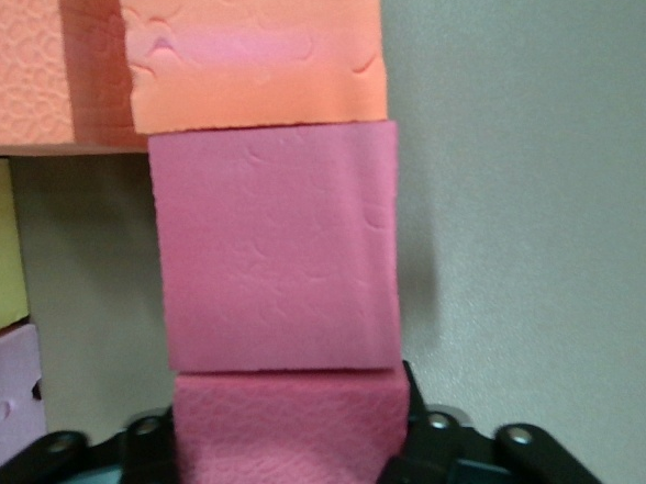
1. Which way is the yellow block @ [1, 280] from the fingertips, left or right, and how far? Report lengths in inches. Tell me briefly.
Approximately 4.4 inches to the left.
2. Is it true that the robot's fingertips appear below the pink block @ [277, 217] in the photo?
Yes.
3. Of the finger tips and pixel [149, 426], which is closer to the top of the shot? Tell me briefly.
The finger tips are closer to the top edge than pixel [149, 426].
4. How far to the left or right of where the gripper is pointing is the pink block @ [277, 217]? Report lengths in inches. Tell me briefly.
Just about 0.1 inches to the left.
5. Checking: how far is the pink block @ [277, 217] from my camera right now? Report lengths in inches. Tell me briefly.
It's 3.8 inches away.
